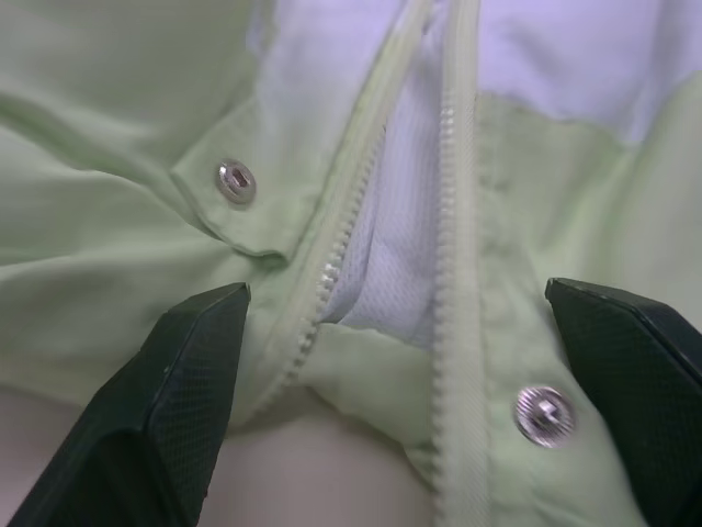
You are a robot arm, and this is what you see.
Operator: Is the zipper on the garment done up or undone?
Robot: The zipper is undone, with its two sides apart.
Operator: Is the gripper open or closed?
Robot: The gripper is open, with its two black fingers spread apart.
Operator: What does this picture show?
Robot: Two black gripper fingers are held over a light green and pale lavender garment with a zipper and metal snap buttons, lying on a pale surface.
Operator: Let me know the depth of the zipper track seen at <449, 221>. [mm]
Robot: About 94 millimeters.
